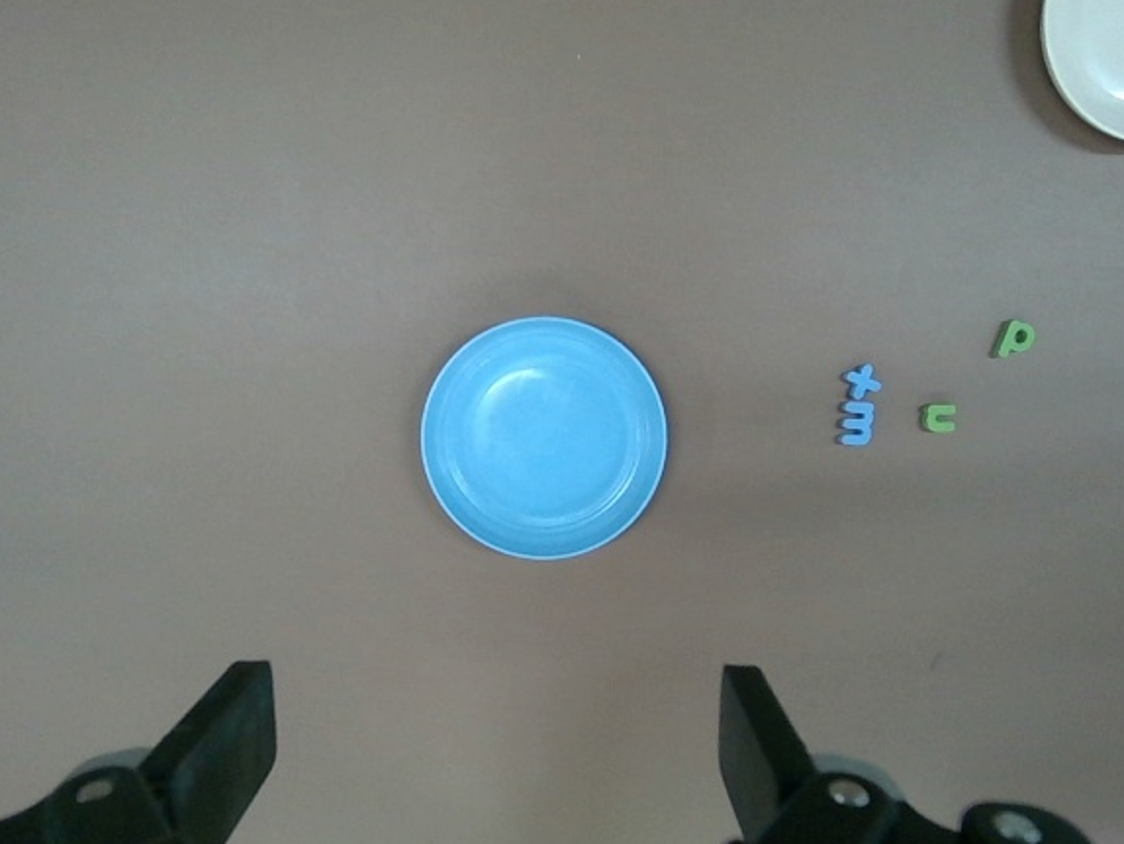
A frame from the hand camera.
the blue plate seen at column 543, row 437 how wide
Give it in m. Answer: 0.200 m
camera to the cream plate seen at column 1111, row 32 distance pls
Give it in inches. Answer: 23.0 in
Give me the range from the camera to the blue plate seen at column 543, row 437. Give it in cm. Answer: 63.6 cm
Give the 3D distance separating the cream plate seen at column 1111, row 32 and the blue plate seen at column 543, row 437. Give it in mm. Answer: 544 mm
